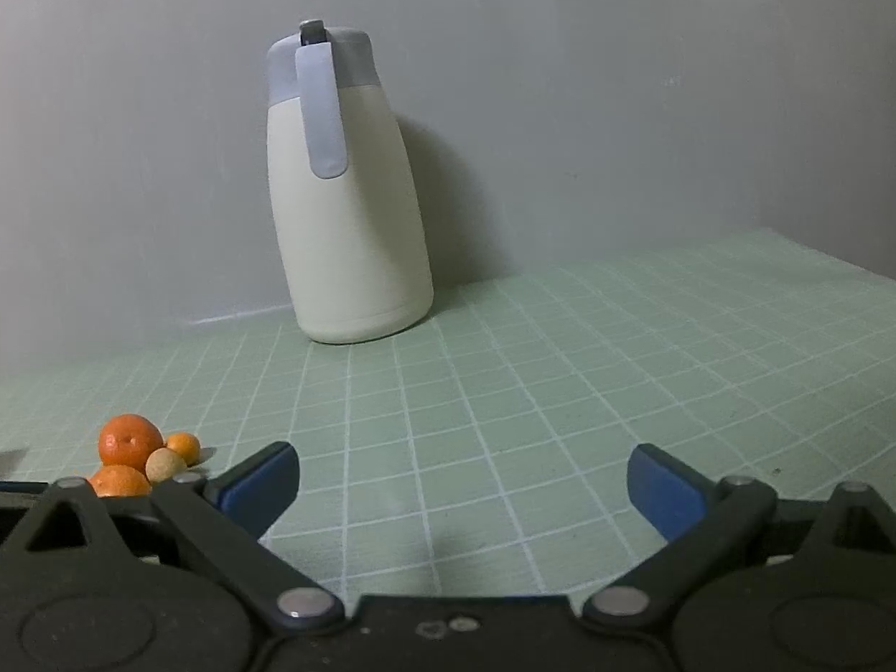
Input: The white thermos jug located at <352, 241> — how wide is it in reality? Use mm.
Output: 124
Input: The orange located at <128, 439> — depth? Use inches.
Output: 11
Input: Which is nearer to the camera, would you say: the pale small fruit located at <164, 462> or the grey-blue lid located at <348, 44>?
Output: pale small fruit
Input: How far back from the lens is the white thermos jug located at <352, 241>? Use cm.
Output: 43
